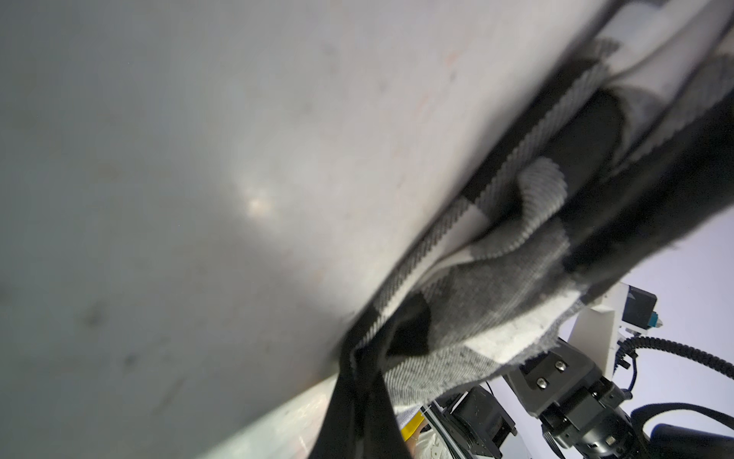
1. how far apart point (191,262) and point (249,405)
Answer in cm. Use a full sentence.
Measured in 3D, the distance from point (191,262) to point (249,405) is 5.1 centimetres.
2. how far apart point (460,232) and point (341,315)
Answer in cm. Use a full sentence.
Measured in 3D, the distance from point (460,232) to point (341,315) is 3.5 centimetres.
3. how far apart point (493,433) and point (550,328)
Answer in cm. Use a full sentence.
Measured in 3D, the distance from point (493,433) to point (550,328) is 46.1 centimetres.
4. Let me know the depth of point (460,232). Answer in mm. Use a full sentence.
From the viewpoint of this photo, point (460,232) is 64 millimetres away.
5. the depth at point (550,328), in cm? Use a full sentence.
Along the camera's viewing axis, point (550,328) is 7.8 centimetres out.
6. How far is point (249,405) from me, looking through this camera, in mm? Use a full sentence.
The depth of point (249,405) is 63 millimetres.
